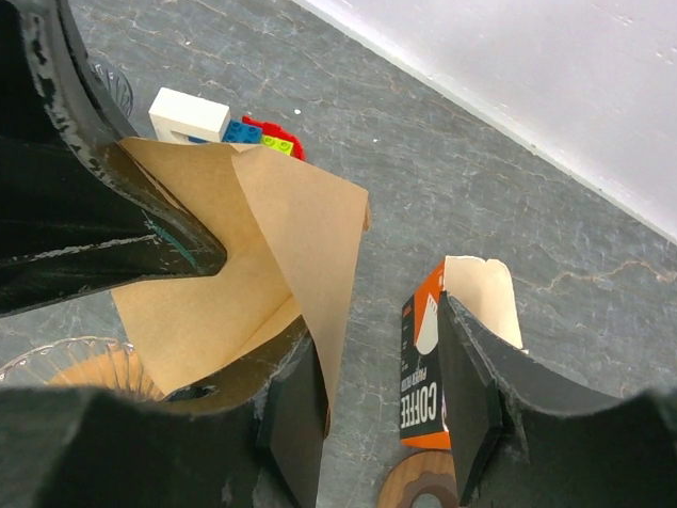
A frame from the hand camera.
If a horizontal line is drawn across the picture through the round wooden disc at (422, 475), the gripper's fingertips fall above it.
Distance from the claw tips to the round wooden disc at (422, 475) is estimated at 11.9in.
